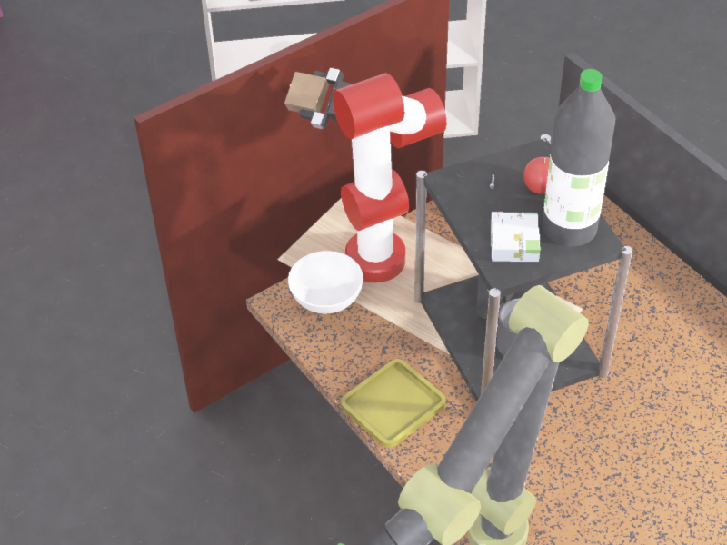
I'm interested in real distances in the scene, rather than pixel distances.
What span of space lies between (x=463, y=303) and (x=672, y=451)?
459mm

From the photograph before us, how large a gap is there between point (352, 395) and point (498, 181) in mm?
449

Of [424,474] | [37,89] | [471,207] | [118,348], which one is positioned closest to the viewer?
[424,474]

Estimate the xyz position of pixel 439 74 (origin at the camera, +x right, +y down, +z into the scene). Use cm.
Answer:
(16.7, -43.5, 295.1)

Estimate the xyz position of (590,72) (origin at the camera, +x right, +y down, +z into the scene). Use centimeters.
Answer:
(32.4, -28.6, 191.9)

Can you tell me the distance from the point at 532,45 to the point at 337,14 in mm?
615

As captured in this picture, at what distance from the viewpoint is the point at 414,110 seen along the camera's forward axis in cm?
239.6

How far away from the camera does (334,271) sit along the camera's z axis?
8.187 feet

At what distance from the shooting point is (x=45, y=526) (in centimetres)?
299.3

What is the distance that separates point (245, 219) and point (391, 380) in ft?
2.186

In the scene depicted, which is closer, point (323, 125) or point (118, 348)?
point (323, 125)

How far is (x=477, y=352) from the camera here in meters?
2.365

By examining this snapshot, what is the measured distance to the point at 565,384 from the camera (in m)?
2.328

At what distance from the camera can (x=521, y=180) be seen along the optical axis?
221.7cm

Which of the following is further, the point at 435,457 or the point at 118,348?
the point at 118,348

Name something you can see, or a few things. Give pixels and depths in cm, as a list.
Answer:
- box (514, 237): 209.1 cm

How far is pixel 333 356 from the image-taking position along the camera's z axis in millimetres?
2387

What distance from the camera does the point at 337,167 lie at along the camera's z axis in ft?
9.641
